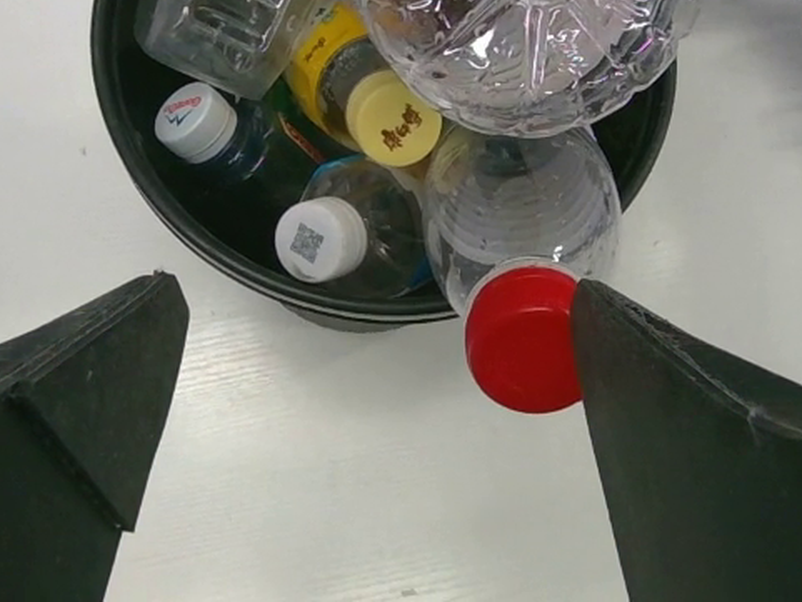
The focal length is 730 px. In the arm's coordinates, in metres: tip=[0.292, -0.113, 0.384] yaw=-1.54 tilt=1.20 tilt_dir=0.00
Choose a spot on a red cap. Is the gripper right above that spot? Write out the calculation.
Red cap: at (517, 319)
Spot straight below the gripper: (345, 399)
Error right in the image ~ 0.032 m
Error up in the image ~ -0.004 m
Image right, in the arm's axes = (cos(yaw), sin(yaw)) = (cos(-1.54), sin(-1.54)) = (0.031, -1.000)
Image up, in the arm's axes = (-sin(yaw), cos(yaw)) = (1.000, 0.031)
Move = error right * image right + error up * image up = 0.032 * (0.031, -1.000) + (-0.004) * (1.000, 0.031) = (-0.003, -0.032) m
New position = tip + move = (0.292, -0.113) + (-0.003, -0.032) = (0.289, -0.145) m
Length of the move = sqrt((-0.003)**2 + (-0.032)**2) = 0.032 m
Lined up (within 0.02 m)? 0.032 >= 0.02, so no
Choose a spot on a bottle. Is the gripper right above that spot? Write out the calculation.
Bottle: at (521, 194)
Spot straight below the gripper: (345, 399)
Error right in the image ~ 0.043 m
Error up in the image ~ 0.038 m
Image right, in the arm's axes = (cos(yaw), sin(yaw)) = (cos(-1.54), sin(-1.54)) = (0.031, -1.000)
Image up, in the arm's axes = (-sin(yaw), cos(yaw)) = (1.000, 0.031)
Move = error right * image right + error up * image up = 0.043 * (0.031, -1.000) + 0.038 * (1.000, 0.031) = (0.039, -0.042) m
New position = tip + move = (0.292, -0.113) + (0.039, -0.042) = (0.331, -0.155) m
Length of the move = sqrt(0.039**2 + (-0.042)**2) = 0.057 m
Lined up (within 0.02 m)? 0.057 >= 0.02, so no
